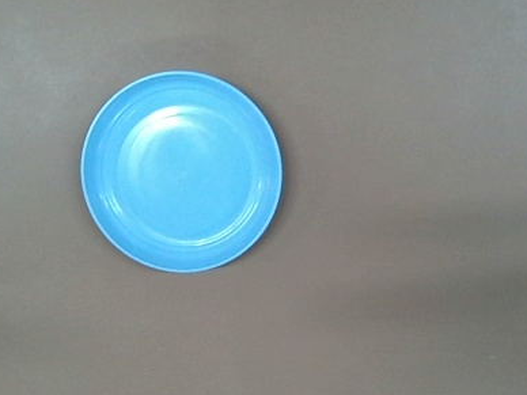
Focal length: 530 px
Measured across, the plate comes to 20.2 cm.
